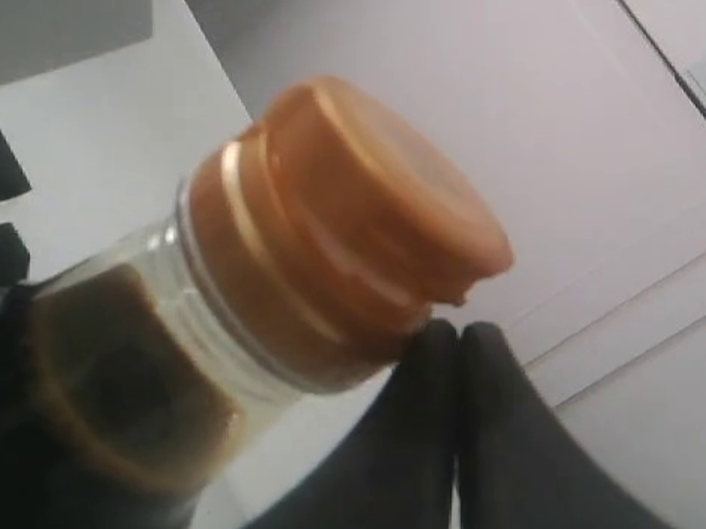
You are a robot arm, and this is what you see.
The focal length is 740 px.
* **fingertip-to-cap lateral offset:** left 16 millimeters
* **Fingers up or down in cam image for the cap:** up
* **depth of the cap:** 96 millimeters
